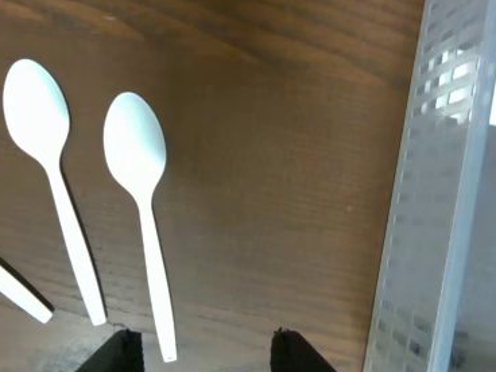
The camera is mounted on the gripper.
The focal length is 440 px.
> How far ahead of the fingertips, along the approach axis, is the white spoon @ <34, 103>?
Looks like 0.197 meters.
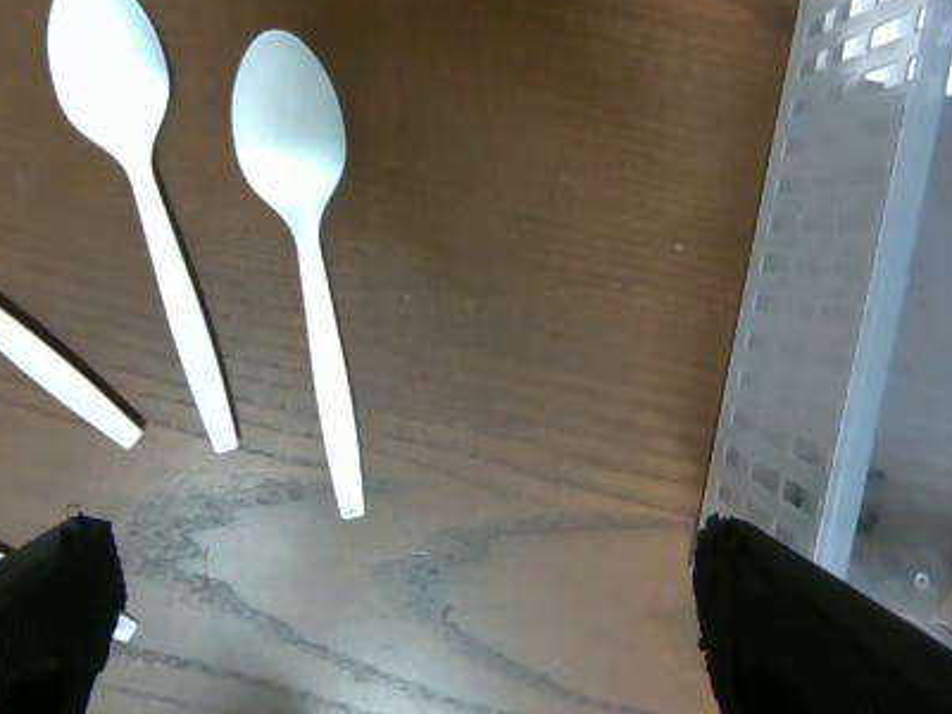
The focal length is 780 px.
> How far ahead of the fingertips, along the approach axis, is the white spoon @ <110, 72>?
Looks like 0.194 meters.
